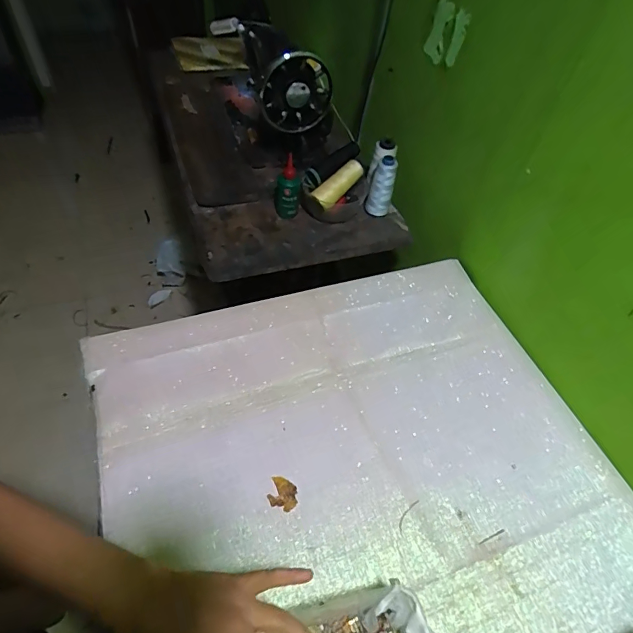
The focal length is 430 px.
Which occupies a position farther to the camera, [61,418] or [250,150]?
[61,418]

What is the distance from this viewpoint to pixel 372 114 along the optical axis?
851 mm

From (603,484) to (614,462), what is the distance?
1.70 inches

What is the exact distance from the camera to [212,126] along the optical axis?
971mm

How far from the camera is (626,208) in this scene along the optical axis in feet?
1.538

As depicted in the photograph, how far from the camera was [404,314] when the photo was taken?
672mm

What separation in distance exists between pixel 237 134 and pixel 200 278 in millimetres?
730

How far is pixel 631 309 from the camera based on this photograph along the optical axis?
1.607ft

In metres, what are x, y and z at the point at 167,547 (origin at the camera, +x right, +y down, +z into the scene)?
(-0.157, 0.244, 0.454)

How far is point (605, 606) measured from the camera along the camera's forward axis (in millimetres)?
457

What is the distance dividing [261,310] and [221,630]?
413 mm

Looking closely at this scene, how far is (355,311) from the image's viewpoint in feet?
2.190

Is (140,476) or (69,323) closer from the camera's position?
(140,476)

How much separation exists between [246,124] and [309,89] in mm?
199

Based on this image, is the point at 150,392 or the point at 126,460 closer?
the point at 126,460

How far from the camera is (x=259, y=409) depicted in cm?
57.2

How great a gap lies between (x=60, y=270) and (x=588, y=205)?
1692 mm

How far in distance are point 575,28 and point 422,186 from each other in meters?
0.343

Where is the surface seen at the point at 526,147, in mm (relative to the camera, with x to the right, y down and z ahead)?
(274, -221, 563)

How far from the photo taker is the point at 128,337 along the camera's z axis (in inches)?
23.81

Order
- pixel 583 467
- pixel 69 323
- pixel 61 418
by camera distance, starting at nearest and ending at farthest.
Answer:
pixel 583 467, pixel 61 418, pixel 69 323

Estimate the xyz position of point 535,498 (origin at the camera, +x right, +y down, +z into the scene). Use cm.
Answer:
(26.3, 21.9, 51.8)

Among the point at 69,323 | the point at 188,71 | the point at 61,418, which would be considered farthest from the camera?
the point at 69,323
